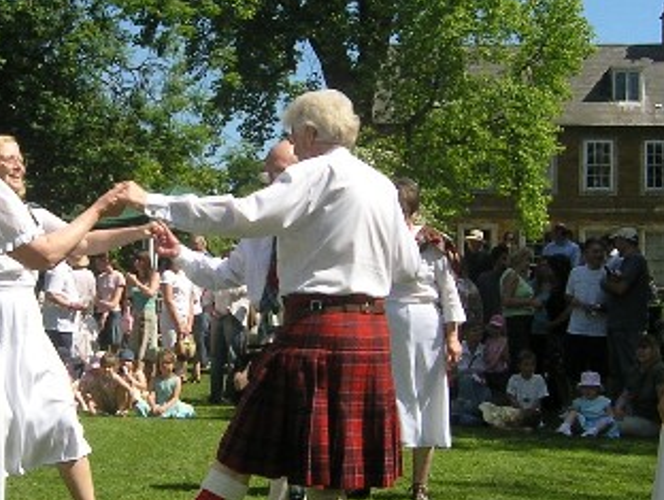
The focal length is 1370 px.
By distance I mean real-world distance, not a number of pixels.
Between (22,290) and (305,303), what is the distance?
2.03 m

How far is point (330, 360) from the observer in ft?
18.0

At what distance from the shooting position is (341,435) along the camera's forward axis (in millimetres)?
5453

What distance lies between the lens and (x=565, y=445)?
505 inches

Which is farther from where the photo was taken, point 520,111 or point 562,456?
point 520,111

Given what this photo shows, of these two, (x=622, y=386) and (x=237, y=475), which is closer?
(x=237, y=475)

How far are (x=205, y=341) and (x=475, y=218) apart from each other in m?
36.7

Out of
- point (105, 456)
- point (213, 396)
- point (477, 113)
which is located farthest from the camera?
point (477, 113)

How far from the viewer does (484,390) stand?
599 inches

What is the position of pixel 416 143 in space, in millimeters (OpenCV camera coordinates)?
(2175, -2799, 36411)

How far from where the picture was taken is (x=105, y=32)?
28307 millimetres

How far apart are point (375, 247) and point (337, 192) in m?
0.30

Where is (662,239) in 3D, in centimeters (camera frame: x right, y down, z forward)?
(1318, -44, 5687)

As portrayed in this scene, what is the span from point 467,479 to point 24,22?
19498 millimetres

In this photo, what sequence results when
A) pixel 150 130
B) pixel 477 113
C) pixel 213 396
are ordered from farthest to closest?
pixel 477 113 > pixel 150 130 > pixel 213 396

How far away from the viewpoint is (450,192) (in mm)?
37161

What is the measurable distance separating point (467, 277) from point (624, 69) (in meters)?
42.4

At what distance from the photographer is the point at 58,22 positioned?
1087 inches

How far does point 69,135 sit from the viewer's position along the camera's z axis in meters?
27.9

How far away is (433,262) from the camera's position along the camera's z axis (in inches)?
366

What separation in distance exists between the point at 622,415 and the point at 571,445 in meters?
1.41

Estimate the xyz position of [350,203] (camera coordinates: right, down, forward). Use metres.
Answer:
(0.07, -0.19, 5.49)

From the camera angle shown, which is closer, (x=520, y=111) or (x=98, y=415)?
(x=98, y=415)
